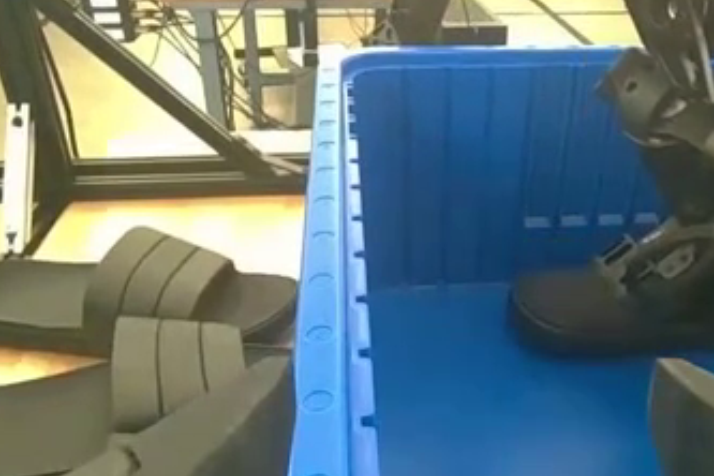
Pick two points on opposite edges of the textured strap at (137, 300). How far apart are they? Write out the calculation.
True size ~ 10.1 cm
Opposite edges: (98, 349), (185, 242)
Apparent size = sqrt((185 - 98)**2 + (349 - 242)**2) = 138 px
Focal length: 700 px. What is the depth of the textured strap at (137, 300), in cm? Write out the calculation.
Depth = focal length * true size / apparent size = 700 * 10.1 / 138 = 51.2 cm
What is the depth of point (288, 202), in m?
0.743
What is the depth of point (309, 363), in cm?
21.5
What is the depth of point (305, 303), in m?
0.243
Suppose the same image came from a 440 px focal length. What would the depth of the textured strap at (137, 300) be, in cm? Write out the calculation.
Depth = focal length * true size / apparent size = 440 * 10.1 / 138 = 32.2 cm
